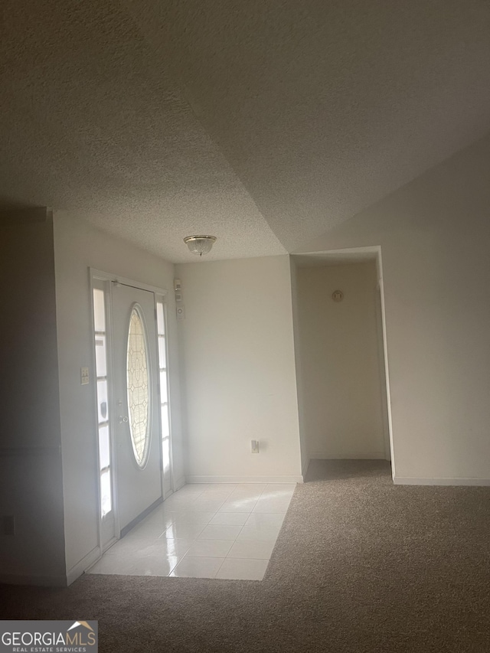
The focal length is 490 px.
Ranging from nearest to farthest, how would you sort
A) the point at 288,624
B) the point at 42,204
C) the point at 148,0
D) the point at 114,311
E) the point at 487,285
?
1. the point at 148,0
2. the point at 288,624
3. the point at 42,204
4. the point at 114,311
5. the point at 487,285

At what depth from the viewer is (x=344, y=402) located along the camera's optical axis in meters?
5.93

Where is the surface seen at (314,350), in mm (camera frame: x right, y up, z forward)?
(847, -299, 6027)

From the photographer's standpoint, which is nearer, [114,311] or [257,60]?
[257,60]

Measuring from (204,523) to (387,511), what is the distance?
4.93ft

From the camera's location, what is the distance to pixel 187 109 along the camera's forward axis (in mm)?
2064

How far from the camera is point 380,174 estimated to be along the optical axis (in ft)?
13.6

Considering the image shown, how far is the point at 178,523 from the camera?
13.4ft

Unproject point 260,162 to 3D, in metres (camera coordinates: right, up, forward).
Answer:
(0.09, 0.96, 2.88)

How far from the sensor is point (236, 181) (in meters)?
2.93

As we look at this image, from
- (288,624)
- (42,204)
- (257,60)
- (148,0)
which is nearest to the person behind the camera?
(148,0)

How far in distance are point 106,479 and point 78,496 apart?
416 millimetres

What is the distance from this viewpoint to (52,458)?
3.12m

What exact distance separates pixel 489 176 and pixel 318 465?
3531 mm

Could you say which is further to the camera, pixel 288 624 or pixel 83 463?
pixel 83 463

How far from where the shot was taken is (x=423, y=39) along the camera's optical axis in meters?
2.56

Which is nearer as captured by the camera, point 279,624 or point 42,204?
point 279,624

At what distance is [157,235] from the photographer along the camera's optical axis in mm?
4102

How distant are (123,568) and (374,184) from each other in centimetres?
360

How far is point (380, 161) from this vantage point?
151 inches

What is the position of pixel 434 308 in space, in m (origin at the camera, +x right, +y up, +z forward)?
(1.81, 0.17, 4.71)

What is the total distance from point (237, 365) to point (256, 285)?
888 mm

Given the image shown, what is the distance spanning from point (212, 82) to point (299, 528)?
10.4 feet
